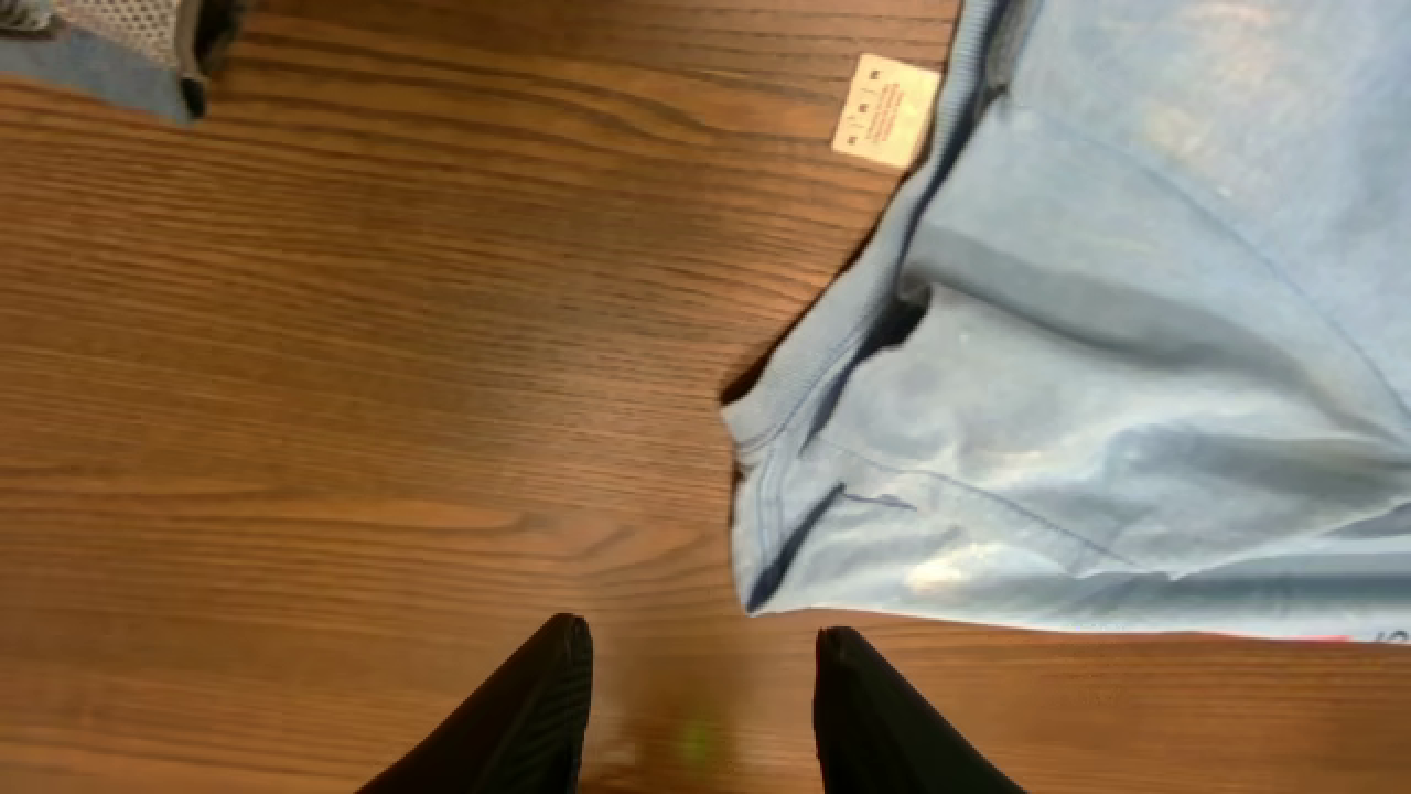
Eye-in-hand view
Prompt: I'd like the distance from the camera to the small white tag at (889, 109).
[a] 28.9 centimeters [b] 19.6 centimeters [c] 13.3 centimeters [d] 9.1 centimeters
Response: b

Prompt: Ignore everything else; how wide is the small white tag at (889, 109)?
Response: 2.4 centimeters

Prompt: The blue fabric at (1070, 422) is how far from the camera?
[a] 6.6 centimeters [b] 25.0 centimeters [c] 12.8 centimeters
Response: b

Prompt: Estimate the real-world distance between the blue fabric at (1070, 422) and the small white tag at (889, 109).
[a] 12.9 centimeters [b] 2.7 centimeters [c] 5.9 centimeters [d] 28.0 centimeters
Response: a

